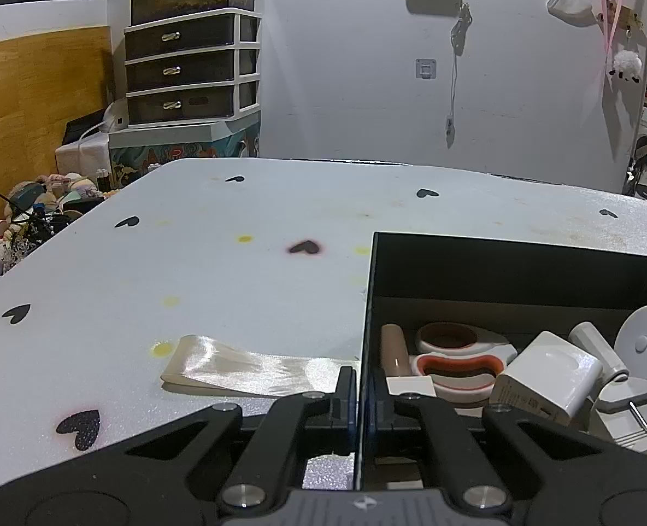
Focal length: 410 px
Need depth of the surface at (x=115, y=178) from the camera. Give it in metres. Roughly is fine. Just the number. 0.98
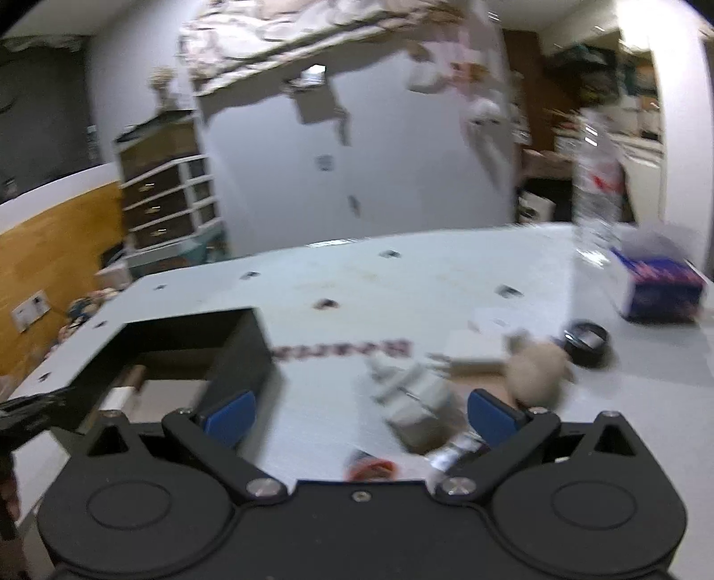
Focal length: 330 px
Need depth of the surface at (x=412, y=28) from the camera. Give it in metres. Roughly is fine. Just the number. 0.80
